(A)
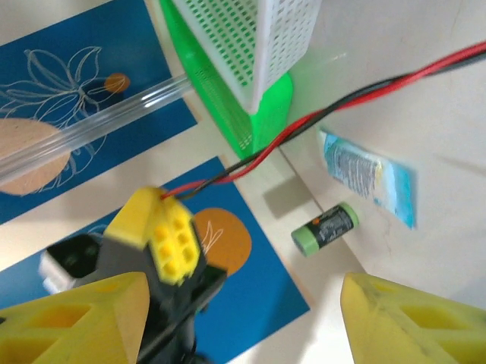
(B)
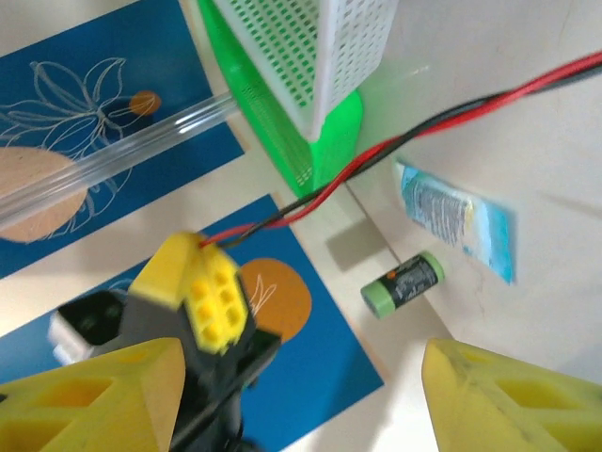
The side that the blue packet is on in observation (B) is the right.
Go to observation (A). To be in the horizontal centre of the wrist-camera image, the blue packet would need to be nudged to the left.
